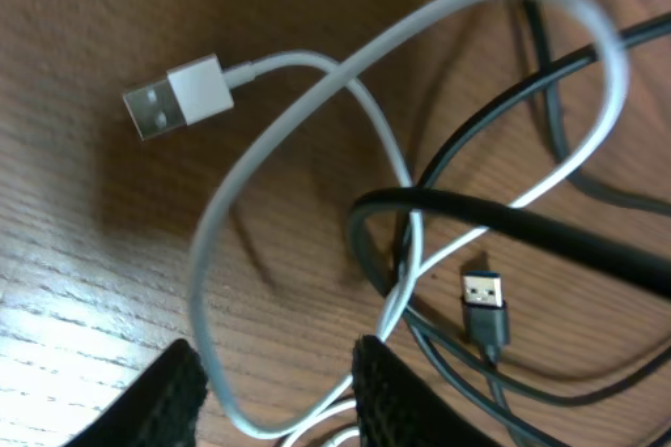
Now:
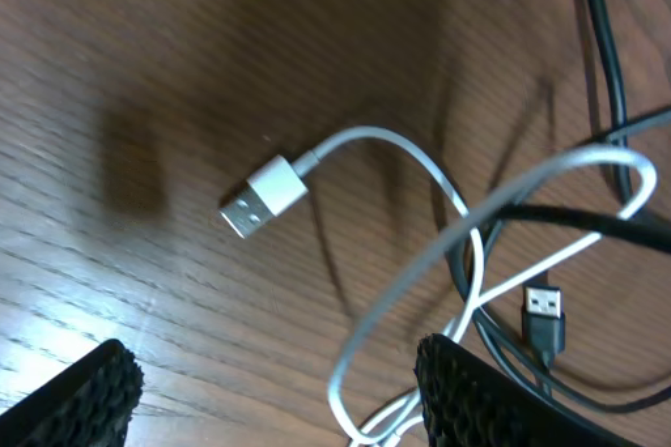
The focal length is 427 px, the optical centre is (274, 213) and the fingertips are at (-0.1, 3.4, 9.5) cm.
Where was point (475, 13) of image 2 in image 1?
out of view
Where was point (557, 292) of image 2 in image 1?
[497, 279]
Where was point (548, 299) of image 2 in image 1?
[487, 288]
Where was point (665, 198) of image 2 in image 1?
[610, 161]
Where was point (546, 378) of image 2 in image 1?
[493, 376]
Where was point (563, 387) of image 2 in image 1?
[515, 385]
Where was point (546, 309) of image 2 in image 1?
[485, 298]
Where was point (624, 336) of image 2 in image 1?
[582, 321]
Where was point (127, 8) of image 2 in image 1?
out of view
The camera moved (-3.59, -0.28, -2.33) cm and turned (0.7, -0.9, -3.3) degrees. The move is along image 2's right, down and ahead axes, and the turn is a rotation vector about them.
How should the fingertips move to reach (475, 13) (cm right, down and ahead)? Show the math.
Same point in image 1: out of view, so can't triangulate
Depth by eye ≈ 14.0 cm
Right of the camera ≈ 6.7 cm
Down from the camera ≈ -6.7 cm
From the fingertips = (right, down, depth) − fingertips = (6.7, -6.7, 14.0) − (-0.1, 3.4, 9.5) = (6.8, -10.1, 4.5) cm
Between the fingers? no
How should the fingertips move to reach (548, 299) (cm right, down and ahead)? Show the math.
Same point in image 1: (487, 288)
Lens distortion: small
With the camera's turn undone = (487, 288) rotated by (-0.7, 0.9, 3.3) degrees = (491, 306)
Disparity in x = 491 − 548 = -57 px
Pixels from centre = 491 − 274 = 217 px
Depth = (focal length × move right − pixels from centre × move ahead) / disparity = (427 × (-3.59) − 217 × (-2.33)) / (-57) = (-1532.93 − (-505.61)) / (-57) = -1027.32 / (-57) = 18.0 cm
Right of the camera ≈ 11.8 cm
Down from the camera ≈ 3.7 cm
From the fingertips = (right, down, depth) − fingertips = (11.8, 3.7, 18.0) − (-0.1, 3.4, 9.5) = (11.9, 0.3, 8.5) cm
Between the fingers? no
